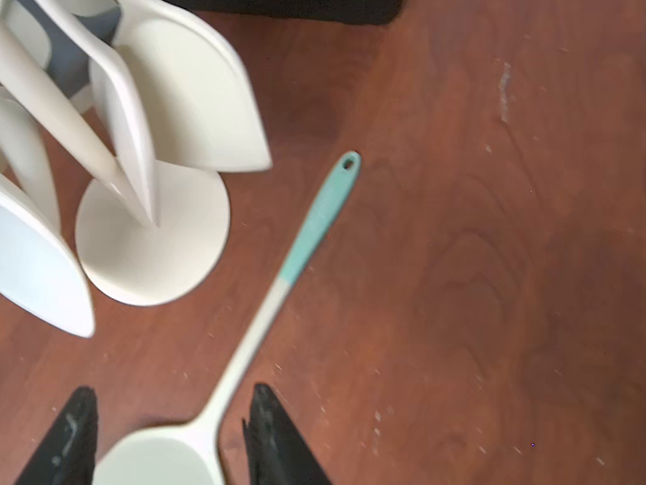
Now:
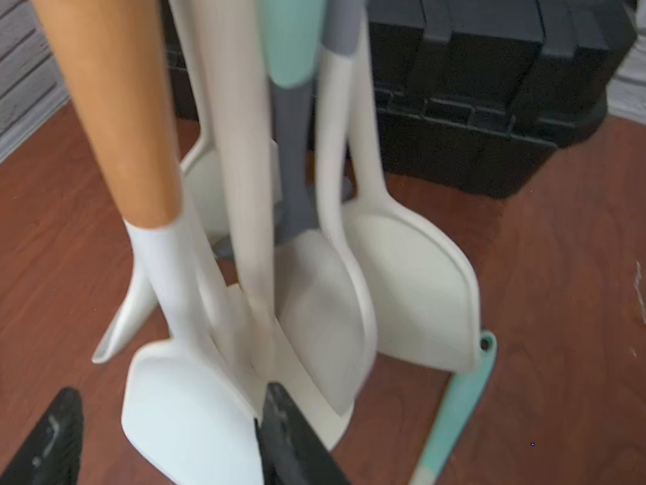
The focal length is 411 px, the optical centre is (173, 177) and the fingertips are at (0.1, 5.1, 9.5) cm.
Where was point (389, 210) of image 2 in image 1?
[153, 10]
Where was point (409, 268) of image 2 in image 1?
[188, 70]
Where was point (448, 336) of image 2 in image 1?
[237, 134]
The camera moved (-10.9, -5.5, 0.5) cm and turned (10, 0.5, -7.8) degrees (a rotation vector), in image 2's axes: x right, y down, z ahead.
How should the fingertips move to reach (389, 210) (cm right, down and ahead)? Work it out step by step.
In image 1: (153, 10)
Lens distortion: small
Without the rotation = (153, 10) rotated by (-10, -0.5, 7.8) degrees = (167, 87)
Shift in x = 167 - 389 = -222 px
Pixels from centre = 167 - 173 = -6 px
Depth = (focal length × move right - pixels from centre × move ahead) / shift = (411 × (-10.9) - (-6) × 0.5) / (-222) = (-4479.9 - (-3)) / (-222) = -4476.9 / (-222) = 20.2 cm
Right of the camera = (x - centre x) × depth / focal length = (389 - 173) × 20.2 / 411 = 10.6 cm
Down from the camera = (y - centre y) × depth / focal length = (210 - 177) × 20.2 / 411 = 1.6 cm
From the fingertips = (right, down, depth) - fingertips = (10.6, 1.6, 20.2) - (0.1, 5.1, 9.5) = (10.5, -3.5, 10.7) cm
Would the fingertips close on that exact spot? no
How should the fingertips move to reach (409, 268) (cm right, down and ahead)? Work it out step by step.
In image 1: (188, 70)
Lens distortion: small
Without the rotation = (188, 70) rotated by (-10, -0.5, 7.8) degrees = (193, 146)
Shift in x = 193 - 409 = -216 px
Pixels from centre = 193 - 173 = 20 px
Depth = (focal length × move right - pixels from centre × move ahead) / shift = (411 × (-10.9) - 20 × 0.5) / (-216) = (-4479.9 - 10) / (-216) = -4489.9 / (-216) = 20.8 cm
Right of the camera ≈ 12.0 cm
Down from the camera ≈ 4.3 cm
From the fingertips = (right, down, depth) - fingertips = (12.0, 4.3, 20.8) - (0.1, 5.1, 9.5) = (11.9, -0.8, 11.3) cm
Would the fingertips close on that exact spot? no
